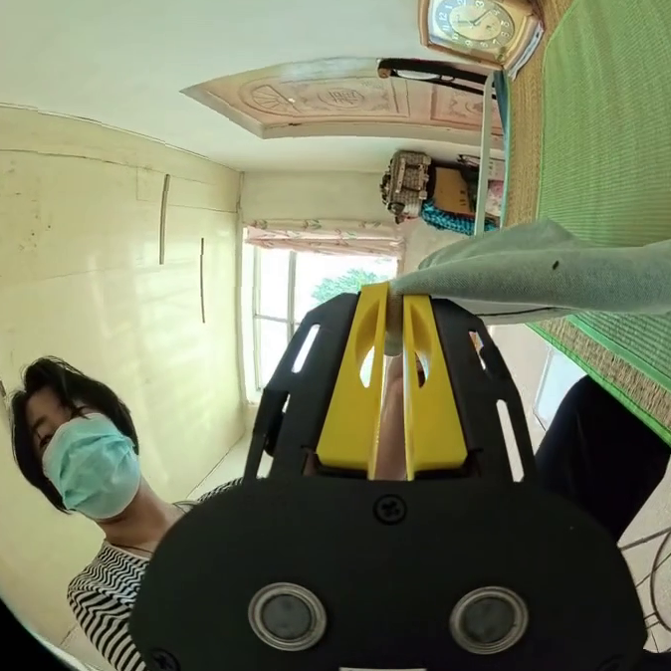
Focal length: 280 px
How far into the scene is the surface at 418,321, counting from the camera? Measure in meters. around 0.099 m
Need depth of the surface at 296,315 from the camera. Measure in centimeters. around 379.7 cm
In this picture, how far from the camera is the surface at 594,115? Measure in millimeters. around 231 mm
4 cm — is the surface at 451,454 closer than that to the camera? no
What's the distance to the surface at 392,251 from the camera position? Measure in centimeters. around 283.7 cm
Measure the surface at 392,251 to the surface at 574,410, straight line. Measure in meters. around 2.745 m
